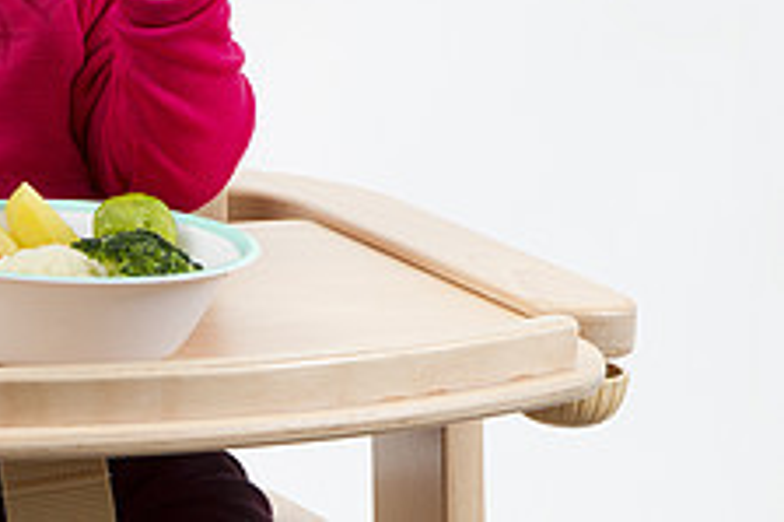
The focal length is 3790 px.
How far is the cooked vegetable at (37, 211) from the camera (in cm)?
134.9
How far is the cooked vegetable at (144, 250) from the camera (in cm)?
130.3
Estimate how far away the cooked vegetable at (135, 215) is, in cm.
134.1
